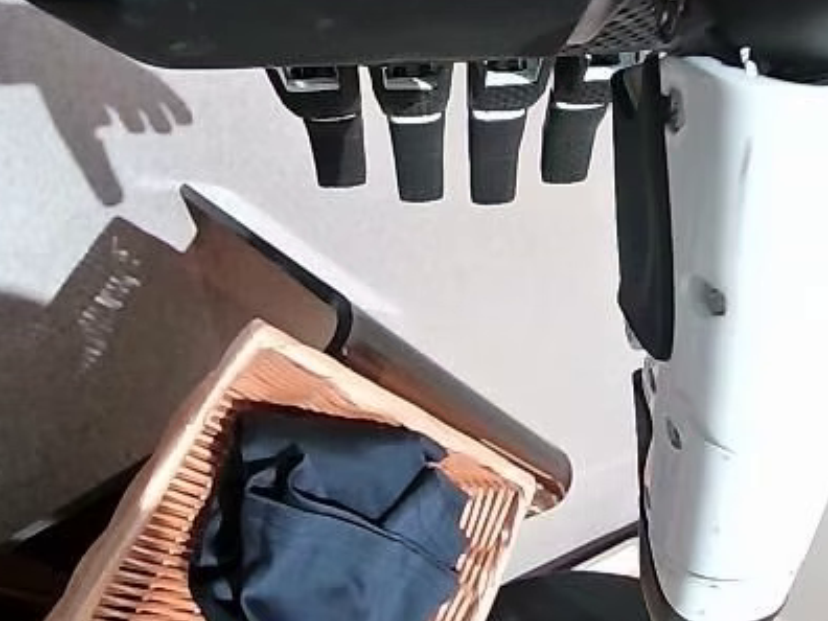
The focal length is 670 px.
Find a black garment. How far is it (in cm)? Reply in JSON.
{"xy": [327, 546], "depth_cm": 30.7}
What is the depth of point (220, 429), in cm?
32.9
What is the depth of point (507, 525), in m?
0.401
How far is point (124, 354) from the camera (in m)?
0.527
